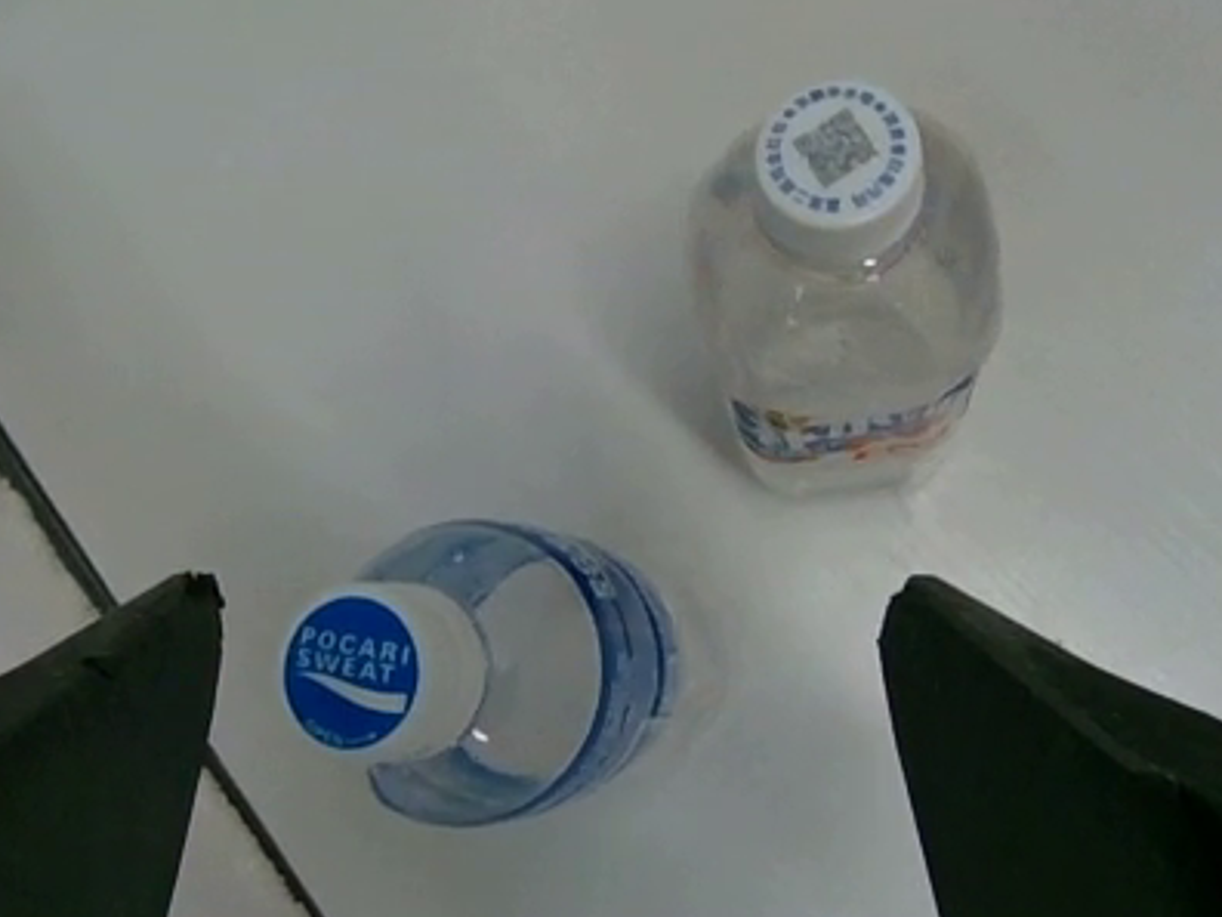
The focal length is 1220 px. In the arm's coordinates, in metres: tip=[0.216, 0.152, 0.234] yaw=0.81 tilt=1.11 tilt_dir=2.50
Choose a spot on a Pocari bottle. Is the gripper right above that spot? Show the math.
Pocari bottle: at (498, 662)
Spot straight below the gripper: (743, 675)
Offset right in the picture ≈ -0.028 m
Offset up in the picture ≈ -0.002 m
Picture right, in the arm's axes = (cos(yaw), sin(yaw)) = (cos(0.81), sin(0.81)) = (0.689, 0.724)
Picture up, in the arm's axes = (-sin(yaw), cos(yaw)) = (-0.724, 0.689)
Move = offset right * picture right + offset up * picture up = -0.028 * (0.689, 0.724) + (-0.002) * (-0.724, 0.689) = (-0.018, -0.022) m
Target = tip + move = (0.216, 0.152) + (-0.018, -0.022) = (0.198, 0.130) m
Length of the move = sqrt((-0.018)^2 + (-0.022)^2) = 0.028 m
Lined up (within 0.02 m)? 0.028 >= 0.02, so no
